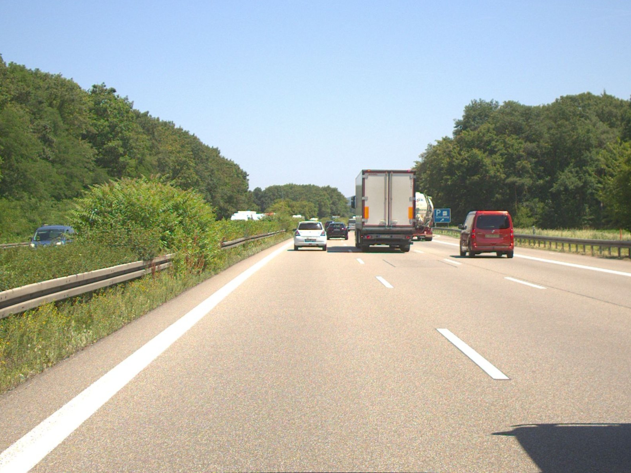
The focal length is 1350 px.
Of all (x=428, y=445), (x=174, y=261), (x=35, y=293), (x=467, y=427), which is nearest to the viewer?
(x=428, y=445)

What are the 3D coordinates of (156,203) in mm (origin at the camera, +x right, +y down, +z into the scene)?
(-3769, -788, 32130)

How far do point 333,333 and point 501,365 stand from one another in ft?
14.1

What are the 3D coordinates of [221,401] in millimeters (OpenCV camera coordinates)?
(-781, 1354, 11203)

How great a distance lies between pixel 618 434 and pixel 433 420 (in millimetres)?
1428

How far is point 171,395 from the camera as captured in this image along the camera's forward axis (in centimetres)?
1160

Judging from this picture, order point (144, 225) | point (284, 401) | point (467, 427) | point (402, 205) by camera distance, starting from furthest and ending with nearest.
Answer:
point (402, 205)
point (144, 225)
point (284, 401)
point (467, 427)

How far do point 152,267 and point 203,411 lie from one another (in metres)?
16.3

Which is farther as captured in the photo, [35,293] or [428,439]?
[35,293]

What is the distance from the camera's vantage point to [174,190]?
35.7 metres

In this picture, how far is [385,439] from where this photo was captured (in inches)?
367

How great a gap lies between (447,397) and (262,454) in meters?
3.09

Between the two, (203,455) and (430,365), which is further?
(430,365)

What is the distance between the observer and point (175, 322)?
64.4ft

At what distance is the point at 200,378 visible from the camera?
1280 centimetres

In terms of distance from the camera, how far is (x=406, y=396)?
38.0 ft

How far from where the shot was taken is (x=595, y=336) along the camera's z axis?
57.9 ft

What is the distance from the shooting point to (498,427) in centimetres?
990

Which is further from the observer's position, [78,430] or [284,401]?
[284,401]

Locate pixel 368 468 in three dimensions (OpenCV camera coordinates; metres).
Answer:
(0.32, 1.40, 8.17)

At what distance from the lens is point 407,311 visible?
870 inches

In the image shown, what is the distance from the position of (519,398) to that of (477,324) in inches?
318

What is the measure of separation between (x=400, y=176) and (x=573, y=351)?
48.8 metres
